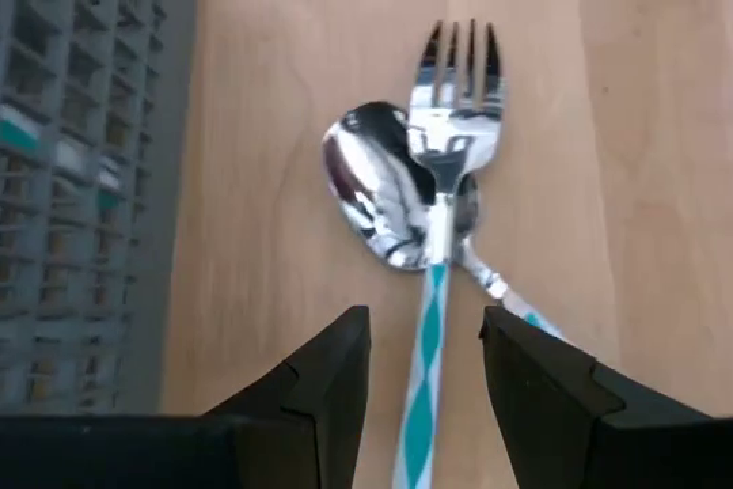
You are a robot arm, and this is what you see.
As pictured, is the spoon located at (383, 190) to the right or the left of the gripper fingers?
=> left
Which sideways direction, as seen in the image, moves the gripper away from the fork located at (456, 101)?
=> left
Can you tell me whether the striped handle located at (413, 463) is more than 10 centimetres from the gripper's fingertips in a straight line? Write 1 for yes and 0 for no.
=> 0
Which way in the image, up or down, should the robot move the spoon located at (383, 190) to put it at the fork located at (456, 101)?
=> up
